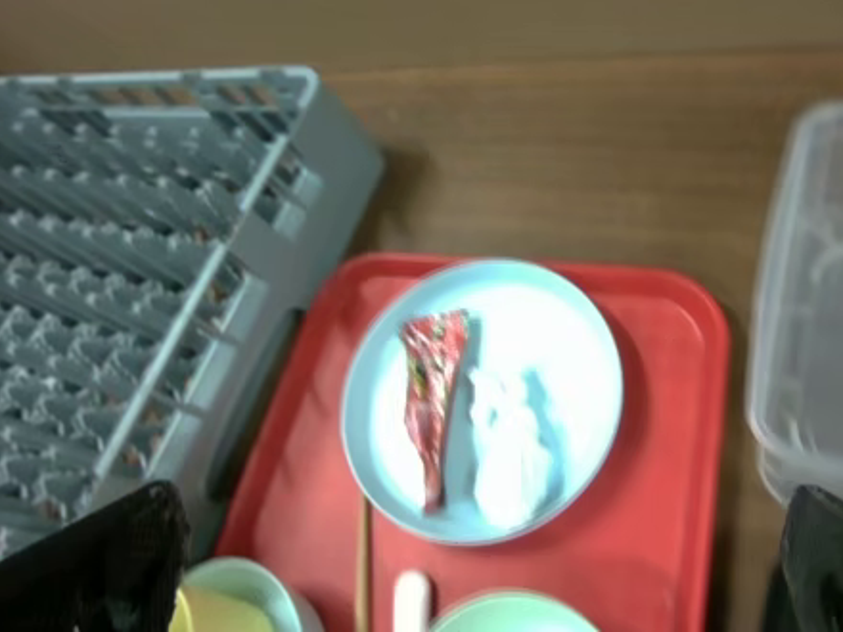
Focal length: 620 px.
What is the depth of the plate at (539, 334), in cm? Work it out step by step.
Real size ≈ 18.0 cm
Edges: (482, 261), (482, 542)
Apparent size = 542 − 261 = 281 px
Depth = focal length × real size ÷ apparent size = 620 × 18.0 ÷ 281 = 39.7 cm
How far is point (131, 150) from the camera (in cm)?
62.3
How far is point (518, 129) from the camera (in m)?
0.516
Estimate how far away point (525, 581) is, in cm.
34.6
